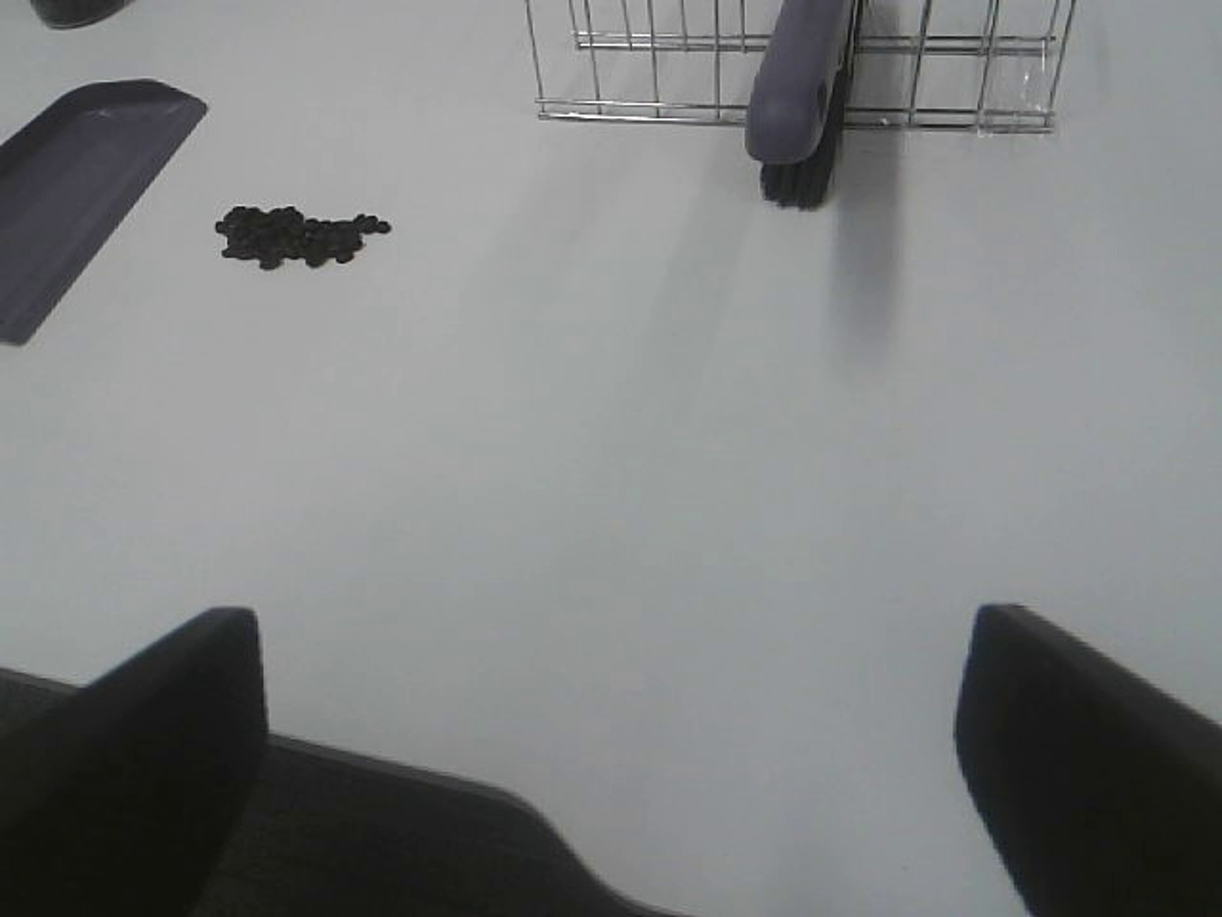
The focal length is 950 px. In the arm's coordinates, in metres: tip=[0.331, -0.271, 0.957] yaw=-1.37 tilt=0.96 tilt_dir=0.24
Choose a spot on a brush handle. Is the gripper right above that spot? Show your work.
Brush handle: at (791, 96)
Spot straight below the gripper: below the picture
Offset right in the picture ≈ 0.065 m
Offset up in the picture ≈ 0.252 m
Picture right, in the arm's axes = (cos(yaw), sin(yaw)) = (cos(-1.37), sin(-1.37)) = (0.199, -0.980)
Picture up, in the arm's axes = (-sin(yaw), cos(yaw)) = (0.980, 0.199)
Move = offset right × picture right + offset up × picture up = 0.065 × (0.199, -0.980) + 0.252 × (0.980, 0.199) = (0.260, -0.014) m
Target = tip + move = (0.331, -0.271) + (0.260, -0.014) = (0.591, -0.285) m
Length of the move = √(0.260² + (-0.014)²) = 0.260 m
Lined up (within 0.02 m)? 0.260 ≥ 0.02, so no
